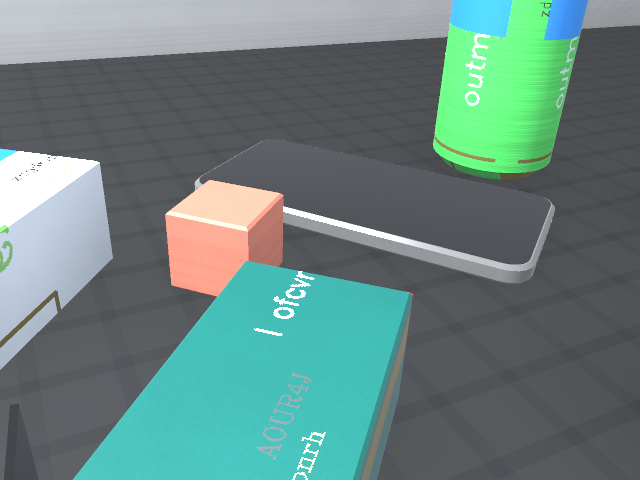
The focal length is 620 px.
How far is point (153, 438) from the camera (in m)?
0.11
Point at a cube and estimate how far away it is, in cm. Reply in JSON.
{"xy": [222, 234], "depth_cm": 19.7}
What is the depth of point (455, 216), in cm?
25.3
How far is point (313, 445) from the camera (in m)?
0.11
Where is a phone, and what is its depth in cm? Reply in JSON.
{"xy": [398, 208], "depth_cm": 25.8}
